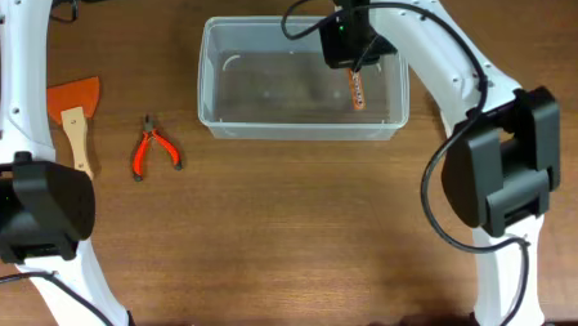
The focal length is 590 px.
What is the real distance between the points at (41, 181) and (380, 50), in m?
0.483
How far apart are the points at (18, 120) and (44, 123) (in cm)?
3.6
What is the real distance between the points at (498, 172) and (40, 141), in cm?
39.0
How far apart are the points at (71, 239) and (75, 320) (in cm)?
14.4
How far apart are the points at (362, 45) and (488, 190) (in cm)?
29.4
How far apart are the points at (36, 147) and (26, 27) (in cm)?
10.2
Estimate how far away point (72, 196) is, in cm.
50.6
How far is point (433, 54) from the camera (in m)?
0.557
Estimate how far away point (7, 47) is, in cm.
48.0
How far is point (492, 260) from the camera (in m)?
0.599
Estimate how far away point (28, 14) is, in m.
0.494
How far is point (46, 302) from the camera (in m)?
0.587
